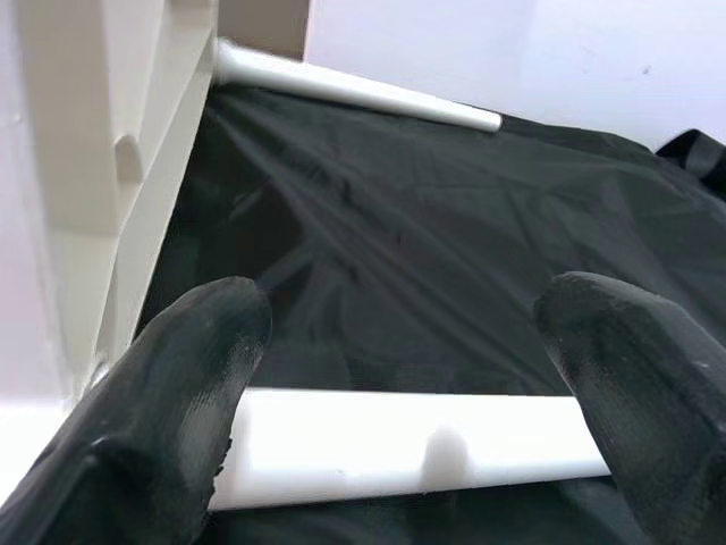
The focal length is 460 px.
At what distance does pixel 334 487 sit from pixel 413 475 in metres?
0.03

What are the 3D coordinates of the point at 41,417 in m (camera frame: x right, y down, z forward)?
(-0.082, 0.037, 0.116)

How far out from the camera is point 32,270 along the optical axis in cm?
9.9

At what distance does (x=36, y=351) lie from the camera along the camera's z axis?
0.11 meters

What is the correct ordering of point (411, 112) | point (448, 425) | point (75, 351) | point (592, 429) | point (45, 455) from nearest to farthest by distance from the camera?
point (45, 455) < point (592, 429) < point (75, 351) < point (448, 425) < point (411, 112)

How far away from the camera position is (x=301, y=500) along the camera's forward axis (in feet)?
0.50

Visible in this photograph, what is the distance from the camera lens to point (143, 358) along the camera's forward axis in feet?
0.21

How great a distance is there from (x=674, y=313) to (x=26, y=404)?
0.14 metres

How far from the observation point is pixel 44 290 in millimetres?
102

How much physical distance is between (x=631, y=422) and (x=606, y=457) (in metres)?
0.01

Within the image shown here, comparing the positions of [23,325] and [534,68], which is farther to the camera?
[534,68]

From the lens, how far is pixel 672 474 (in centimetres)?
6.3

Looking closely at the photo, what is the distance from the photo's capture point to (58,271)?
0.344 ft

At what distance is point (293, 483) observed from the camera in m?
0.15

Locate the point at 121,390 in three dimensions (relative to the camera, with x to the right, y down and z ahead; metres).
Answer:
(-0.032, 0.016, 0.060)

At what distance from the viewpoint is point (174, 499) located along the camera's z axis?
0.205ft

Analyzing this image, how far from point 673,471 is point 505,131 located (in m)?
0.65

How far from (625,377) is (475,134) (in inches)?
23.43

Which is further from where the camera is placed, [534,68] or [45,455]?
[534,68]

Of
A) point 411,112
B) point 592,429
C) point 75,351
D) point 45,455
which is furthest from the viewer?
point 411,112

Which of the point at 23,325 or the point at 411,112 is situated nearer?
the point at 23,325

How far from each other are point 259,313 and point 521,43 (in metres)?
0.70

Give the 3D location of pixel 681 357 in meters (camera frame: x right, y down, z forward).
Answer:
(0.044, 0.012, 0.064)
